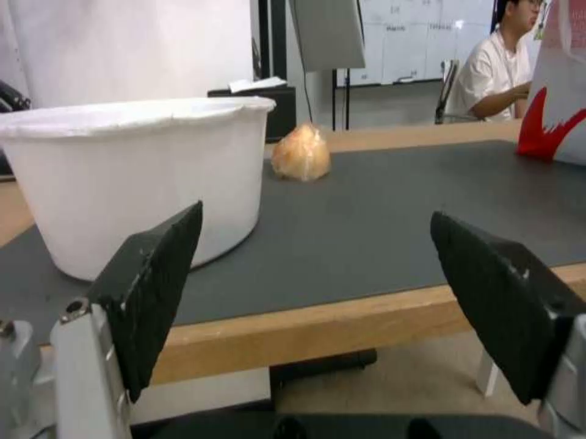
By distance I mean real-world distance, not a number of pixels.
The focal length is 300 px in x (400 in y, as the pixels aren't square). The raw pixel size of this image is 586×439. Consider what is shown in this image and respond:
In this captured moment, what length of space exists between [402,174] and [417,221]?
0.161m

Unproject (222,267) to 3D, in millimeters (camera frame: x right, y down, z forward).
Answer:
(-61, 31, 264)

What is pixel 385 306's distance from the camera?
226 mm

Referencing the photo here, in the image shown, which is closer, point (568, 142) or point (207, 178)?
point (207, 178)

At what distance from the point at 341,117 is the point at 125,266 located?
3007mm

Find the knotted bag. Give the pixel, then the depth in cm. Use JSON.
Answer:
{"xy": [301, 153], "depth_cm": 43.1}

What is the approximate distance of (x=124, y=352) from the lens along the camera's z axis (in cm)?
8.0

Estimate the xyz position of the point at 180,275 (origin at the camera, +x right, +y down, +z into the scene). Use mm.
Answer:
(-42, 15, 112)

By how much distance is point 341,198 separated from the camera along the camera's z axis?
395 mm

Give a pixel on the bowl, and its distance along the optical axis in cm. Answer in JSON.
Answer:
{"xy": [132, 174], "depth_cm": 20.6}

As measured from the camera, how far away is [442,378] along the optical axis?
1182 mm

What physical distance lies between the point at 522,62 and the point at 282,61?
6.393 feet

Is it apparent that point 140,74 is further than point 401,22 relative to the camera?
No

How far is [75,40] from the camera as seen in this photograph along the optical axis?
701 mm

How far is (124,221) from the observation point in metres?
0.219

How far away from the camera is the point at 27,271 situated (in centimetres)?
26.4

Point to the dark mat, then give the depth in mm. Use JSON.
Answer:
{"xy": [391, 213], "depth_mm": 351}

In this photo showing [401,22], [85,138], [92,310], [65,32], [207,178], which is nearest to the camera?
[92,310]

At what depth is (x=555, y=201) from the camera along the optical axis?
1.205ft

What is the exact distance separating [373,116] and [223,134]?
3.023 m
